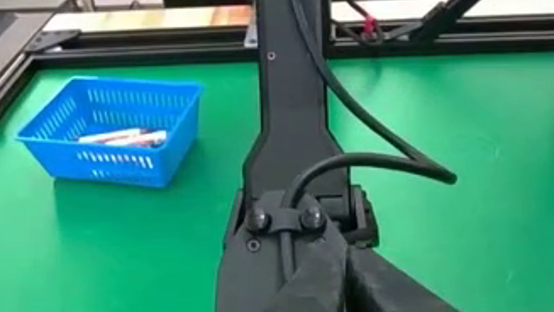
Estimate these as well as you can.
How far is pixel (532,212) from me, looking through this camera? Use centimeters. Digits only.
45.4
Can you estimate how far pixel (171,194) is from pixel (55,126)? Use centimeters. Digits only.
14.6
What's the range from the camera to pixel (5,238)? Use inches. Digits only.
18.9
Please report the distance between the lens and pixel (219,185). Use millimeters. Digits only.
515
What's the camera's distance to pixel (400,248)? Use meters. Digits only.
0.435
